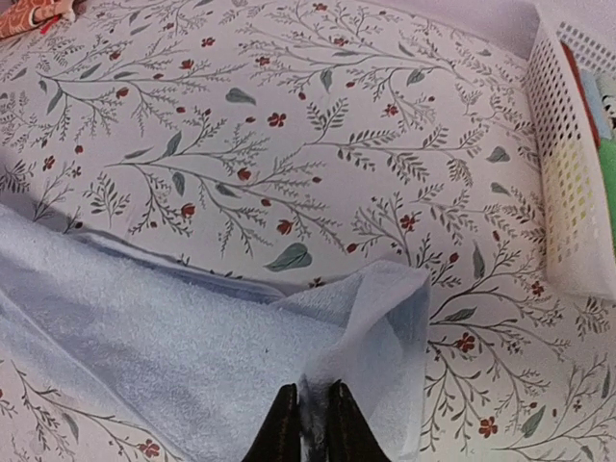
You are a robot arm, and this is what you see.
Is the towel at (187, 351) leftward or rightward of the gripper?
left
